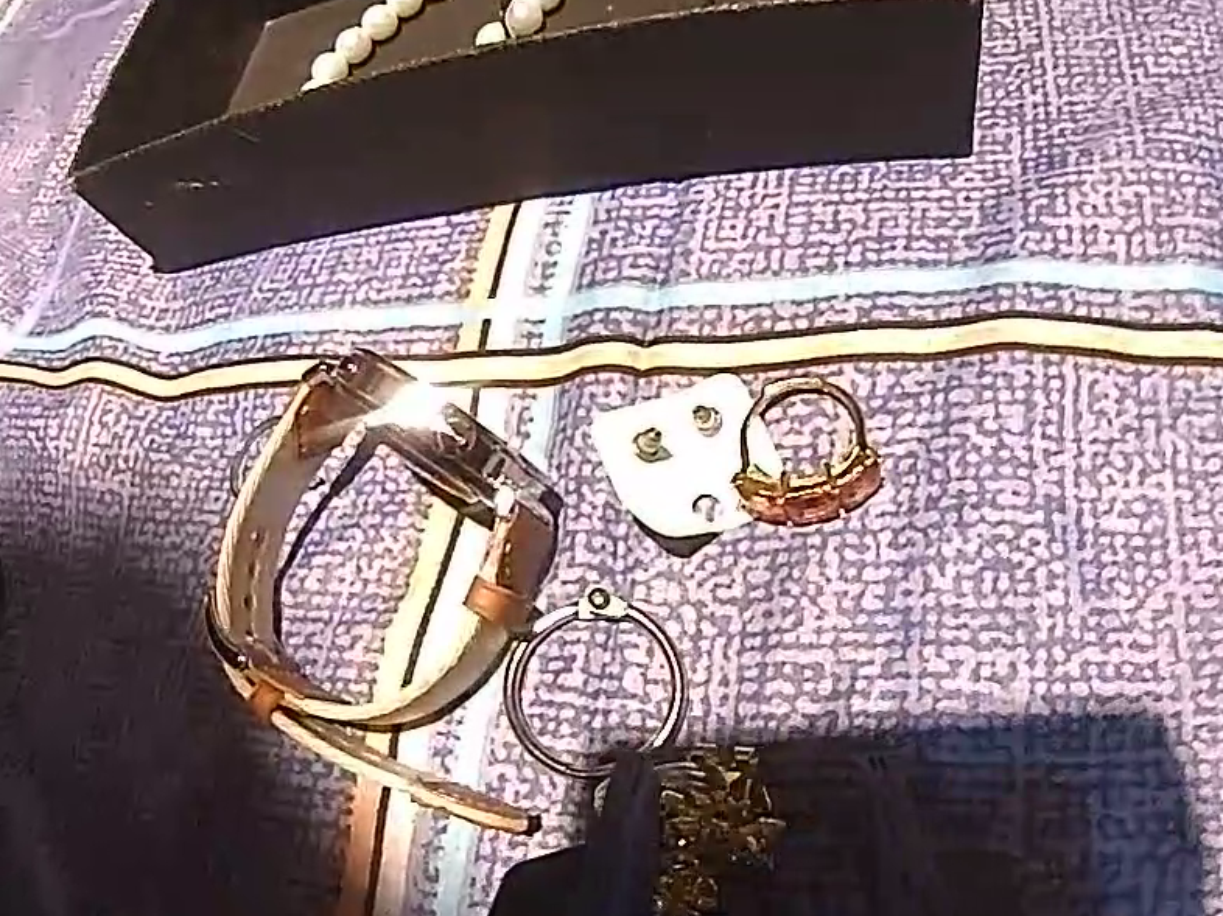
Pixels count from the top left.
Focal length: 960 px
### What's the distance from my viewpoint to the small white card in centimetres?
15.8

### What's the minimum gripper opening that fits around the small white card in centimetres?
2.2

